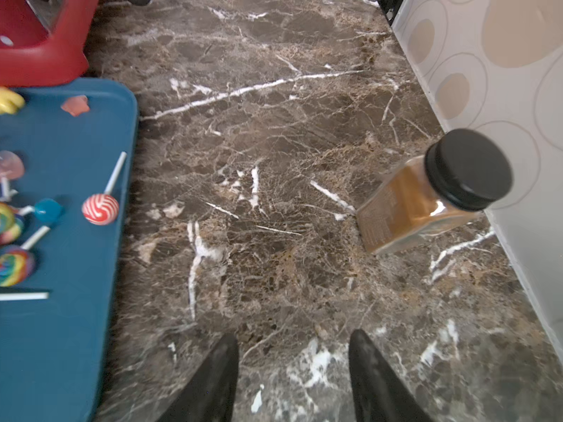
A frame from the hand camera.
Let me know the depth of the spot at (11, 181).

18.8 cm

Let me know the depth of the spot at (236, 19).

30.4 cm

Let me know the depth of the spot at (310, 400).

16.3 cm

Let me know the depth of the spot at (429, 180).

12.7 cm

